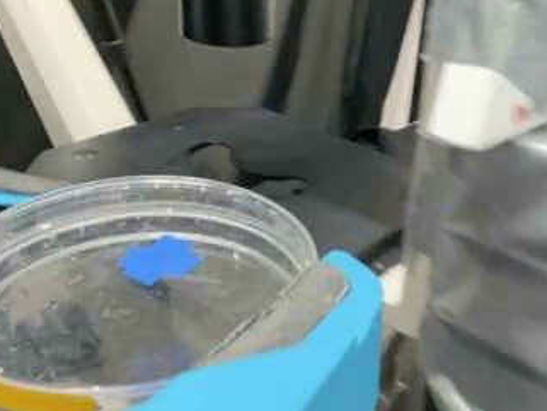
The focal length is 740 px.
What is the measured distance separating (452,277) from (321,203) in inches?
4.92

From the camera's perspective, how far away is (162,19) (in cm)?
109.0

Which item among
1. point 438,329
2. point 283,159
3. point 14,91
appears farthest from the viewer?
point 14,91

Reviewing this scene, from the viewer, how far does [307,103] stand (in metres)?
1.281

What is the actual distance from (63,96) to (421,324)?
10.86 inches

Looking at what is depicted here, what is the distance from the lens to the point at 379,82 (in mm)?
1309

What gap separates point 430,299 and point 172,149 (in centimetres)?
20.2

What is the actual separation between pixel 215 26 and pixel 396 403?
210mm

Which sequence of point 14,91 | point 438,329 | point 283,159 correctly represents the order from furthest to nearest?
point 14,91, point 283,159, point 438,329

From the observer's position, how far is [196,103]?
1179 mm

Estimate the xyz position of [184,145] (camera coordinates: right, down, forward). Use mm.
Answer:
(-50, -34, 435)

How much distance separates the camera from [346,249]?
341 mm

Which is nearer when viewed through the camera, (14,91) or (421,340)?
(421,340)

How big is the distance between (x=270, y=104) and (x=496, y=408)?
1.009 meters

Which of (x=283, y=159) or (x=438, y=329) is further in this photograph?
(x=283, y=159)

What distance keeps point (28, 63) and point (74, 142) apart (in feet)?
0.217

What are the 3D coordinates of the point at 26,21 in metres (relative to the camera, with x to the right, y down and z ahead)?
(-0.146, -0.111, 0.466)

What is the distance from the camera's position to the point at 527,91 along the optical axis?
22.9cm

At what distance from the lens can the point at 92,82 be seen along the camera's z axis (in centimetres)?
47.1

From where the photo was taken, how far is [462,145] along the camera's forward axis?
22.4 cm

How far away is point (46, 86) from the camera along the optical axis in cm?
46.3

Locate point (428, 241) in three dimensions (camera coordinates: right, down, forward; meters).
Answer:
(0.059, 0.014, 0.278)
